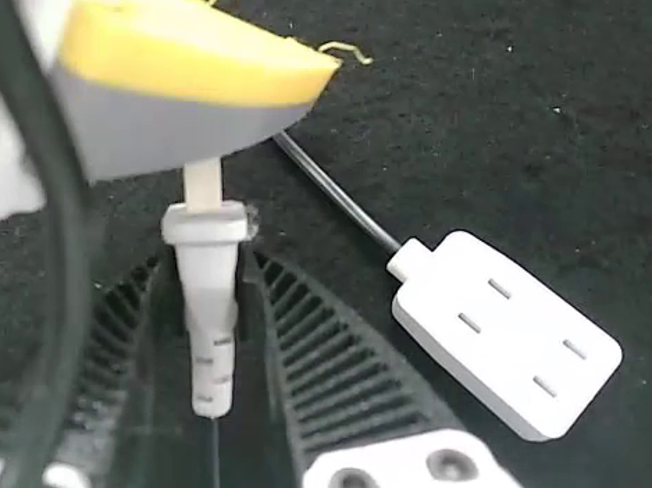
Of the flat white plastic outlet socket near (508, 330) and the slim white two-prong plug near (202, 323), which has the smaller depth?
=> I'd say the slim white two-prong plug.
